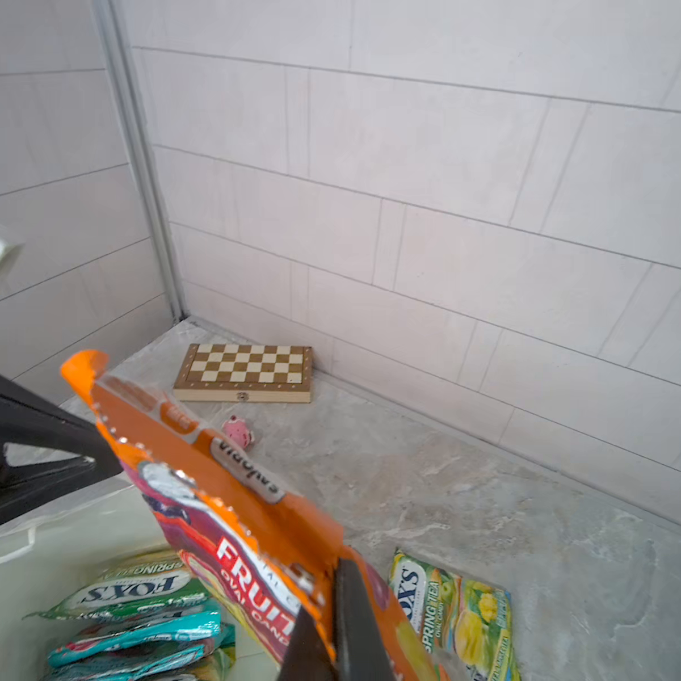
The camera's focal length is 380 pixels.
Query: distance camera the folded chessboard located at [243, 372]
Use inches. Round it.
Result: 28 inches
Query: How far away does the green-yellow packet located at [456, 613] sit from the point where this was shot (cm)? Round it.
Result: 43 centimeters
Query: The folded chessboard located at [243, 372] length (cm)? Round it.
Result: 24 centimeters
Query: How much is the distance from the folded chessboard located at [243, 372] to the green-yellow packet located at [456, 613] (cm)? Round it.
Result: 48 centimeters
